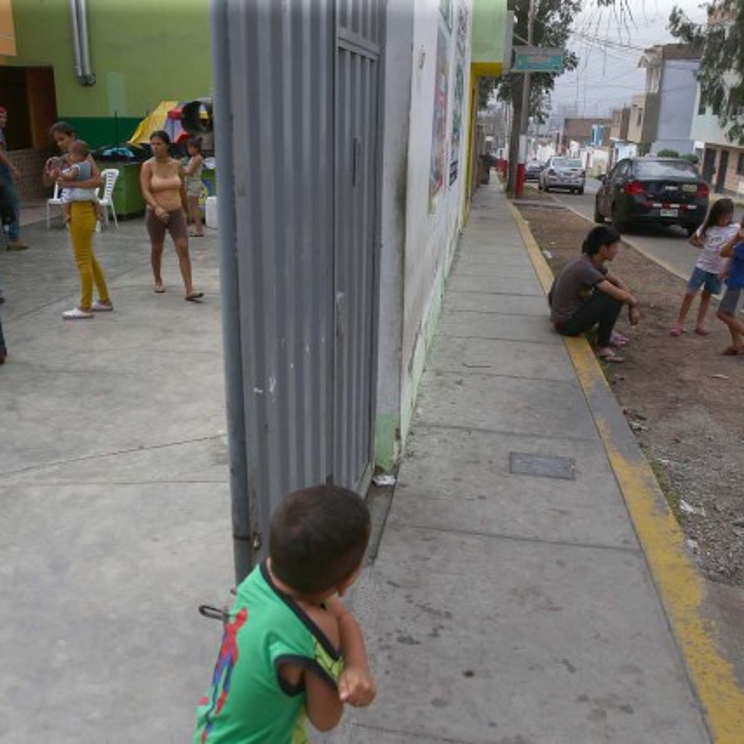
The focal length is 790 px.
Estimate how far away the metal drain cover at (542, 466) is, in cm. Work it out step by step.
Edges: (508, 462), (575, 470)
Real size: about 38.9 cm
Size in pixels = sqrt((575 - 508)^2 + (470 - 462)^2) = 67 px
Distance = focal length * real size / size in pixels = 790 * 38.9 / 67 = 458.7 cm
